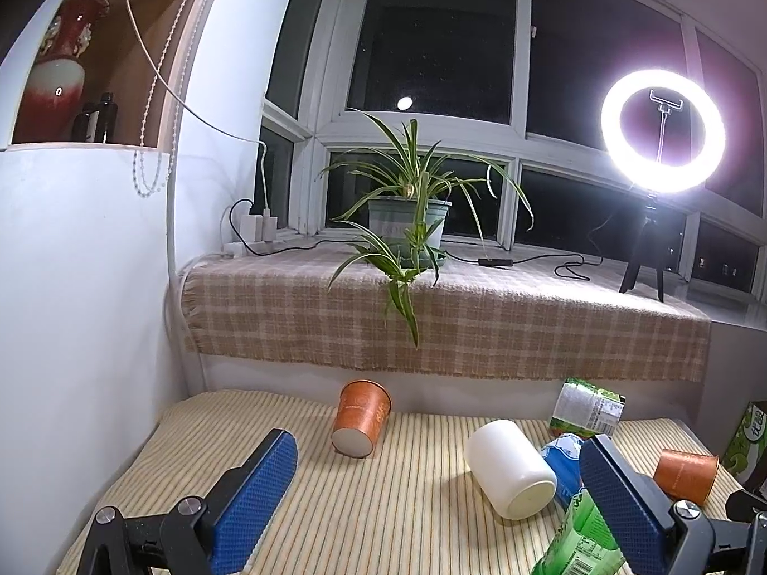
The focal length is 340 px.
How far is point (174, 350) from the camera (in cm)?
45.8
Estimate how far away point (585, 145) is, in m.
1.06
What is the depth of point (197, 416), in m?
0.41
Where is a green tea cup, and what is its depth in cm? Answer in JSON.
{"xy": [572, 565], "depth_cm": 18.4}
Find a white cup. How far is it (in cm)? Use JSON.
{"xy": [508, 468], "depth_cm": 31.7}
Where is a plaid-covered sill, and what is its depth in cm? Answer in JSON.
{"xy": [444, 315], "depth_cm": 47.4}
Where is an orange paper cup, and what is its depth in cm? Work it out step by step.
Pixel: (360, 417)
Opposite edges: (337, 410), (383, 427)
Span in the image = √((383 - 337)² + (427 - 410)²) = 49 px
True span ≈ 6.1 cm
Distance = focal length · true span / span in the image = 340 · 6.1 / 49 = 42.3 cm
